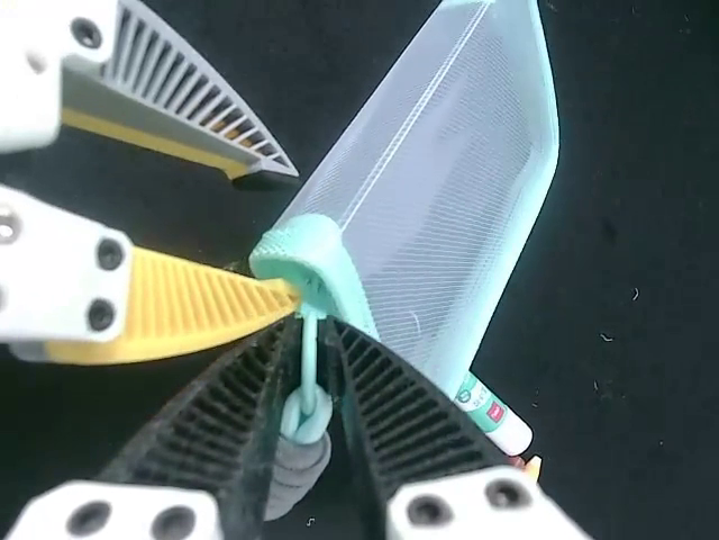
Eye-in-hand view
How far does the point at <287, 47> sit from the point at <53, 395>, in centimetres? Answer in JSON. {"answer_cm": 19.5}
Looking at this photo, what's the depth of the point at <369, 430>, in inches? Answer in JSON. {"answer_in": 3.8}
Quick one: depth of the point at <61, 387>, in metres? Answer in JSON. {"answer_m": 0.223}
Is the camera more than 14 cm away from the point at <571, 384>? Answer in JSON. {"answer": true}
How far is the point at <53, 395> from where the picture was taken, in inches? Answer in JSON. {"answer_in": 8.8}
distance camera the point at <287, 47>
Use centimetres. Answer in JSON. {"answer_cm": 25.5}
